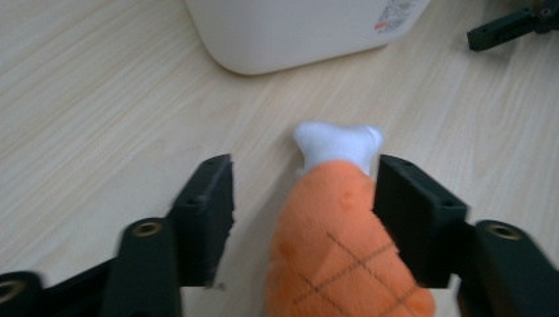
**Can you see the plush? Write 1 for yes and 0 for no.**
1

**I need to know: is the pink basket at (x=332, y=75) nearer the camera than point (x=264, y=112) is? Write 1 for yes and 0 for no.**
not found

